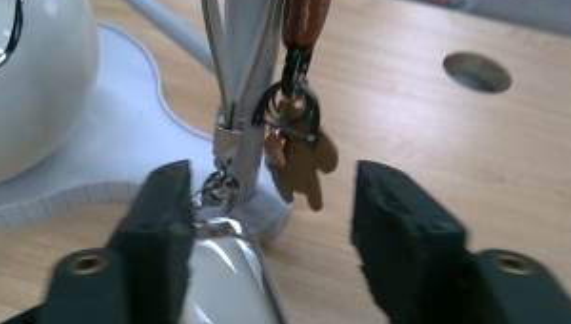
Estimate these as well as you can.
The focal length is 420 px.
| sensor-to-point at (x=547, y=12) distance | 72 inches |
| the point at (x=117, y=145) depth | 8 inches |
| camera depth of the point at (x=193, y=63) | 11 inches |
